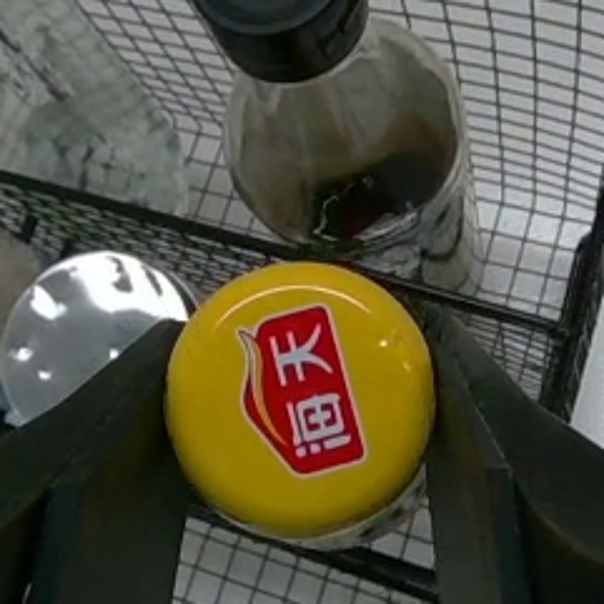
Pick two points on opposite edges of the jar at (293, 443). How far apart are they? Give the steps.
Actual span ≈ 3.3 cm
Edge pixels: (279, 540), (319, 267)
Apparent span = √((319 − 279)² + (540 − 267)²) = 276 px
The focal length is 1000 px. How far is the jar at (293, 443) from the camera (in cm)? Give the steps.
Distance from the camera = focal length × actual span / apparent span = 1000 × 3.3 / 276 = 12.0 cm
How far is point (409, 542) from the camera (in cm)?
40.3
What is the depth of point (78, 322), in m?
0.273
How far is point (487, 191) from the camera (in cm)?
45.6
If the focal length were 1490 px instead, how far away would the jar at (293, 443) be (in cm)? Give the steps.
Distance from the camera = focal length × actual span / apparent span = 1490 × 3.3 / 276 = 17.8 cm
